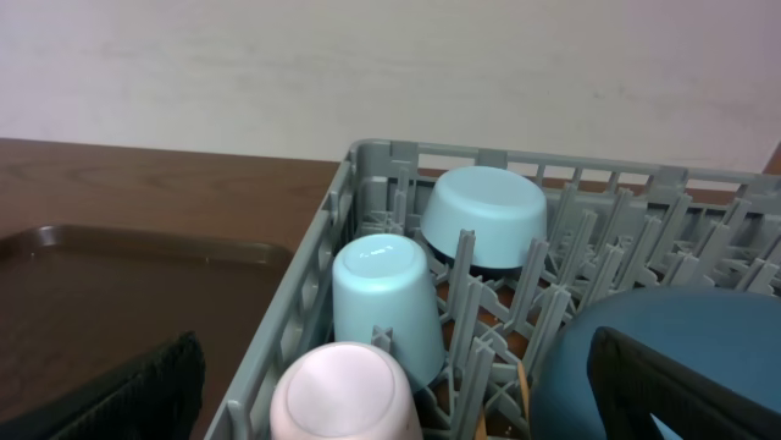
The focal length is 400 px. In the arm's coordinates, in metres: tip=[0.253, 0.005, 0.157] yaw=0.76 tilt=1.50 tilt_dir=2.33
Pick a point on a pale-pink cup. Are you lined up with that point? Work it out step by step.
Pale-pink cup: at (343, 395)
Where the gripper would land, going straight down: below the image
Error right in the image ≈ -0.016 m
Error up in the image ≈ 0.039 m
Image right, in the arm's axes = (cos(yaw), sin(yaw)) = (cos(0.76), sin(0.76)) = (0.725, 0.689)
Image up, in the arm's axes = (-sin(yaw), cos(yaw)) = (-0.689, 0.725)
Move = error right × image right + error up × image up = -0.016 × (0.725, 0.689) + 0.039 × (-0.689, 0.725) = (-0.038, 0.017) m
Target = tip + move = (0.253, 0.005) + (-0.038, 0.017) = (0.215, 0.022) m
Distance to move = √((-0.038)² + 0.017²) = 0.042 m
Lined up (within 0.02 m)? 0.042 ≥ 0.02, so no
